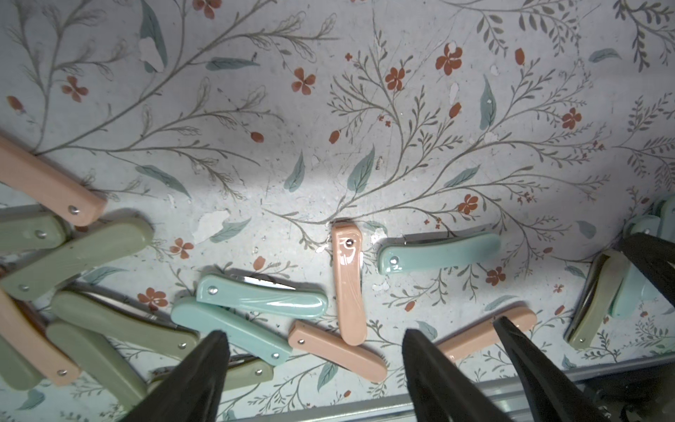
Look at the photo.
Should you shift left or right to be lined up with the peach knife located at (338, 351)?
Right
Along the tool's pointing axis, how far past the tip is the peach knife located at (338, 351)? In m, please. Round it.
Approximately 0.07 m
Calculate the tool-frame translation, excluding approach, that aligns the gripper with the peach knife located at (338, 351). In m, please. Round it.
Right by 0.01 m, down by 0.10 m
